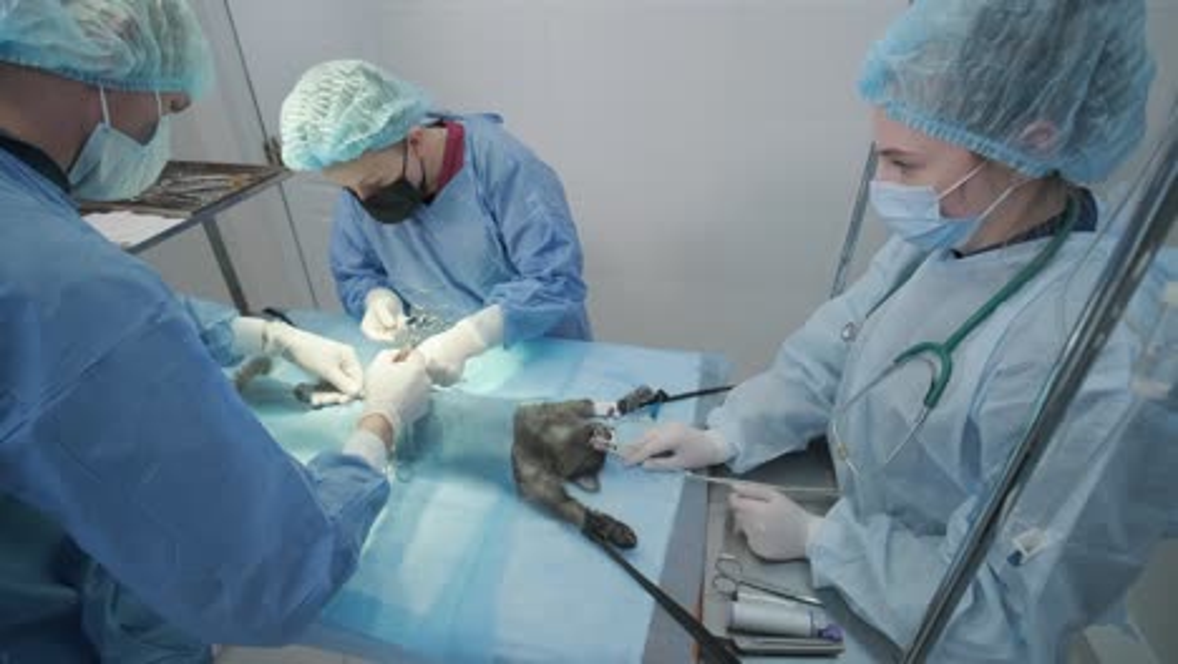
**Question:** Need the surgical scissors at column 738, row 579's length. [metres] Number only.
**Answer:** 0.132

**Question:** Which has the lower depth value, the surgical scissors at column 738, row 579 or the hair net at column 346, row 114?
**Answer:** surgical scissors

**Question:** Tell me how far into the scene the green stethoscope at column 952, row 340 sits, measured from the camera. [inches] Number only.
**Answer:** 33.6

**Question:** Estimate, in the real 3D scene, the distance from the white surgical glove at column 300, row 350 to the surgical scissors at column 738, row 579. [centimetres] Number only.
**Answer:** 82.1

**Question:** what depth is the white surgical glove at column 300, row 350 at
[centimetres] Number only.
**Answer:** 130.5

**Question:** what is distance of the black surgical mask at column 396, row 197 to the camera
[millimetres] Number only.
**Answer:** 1315

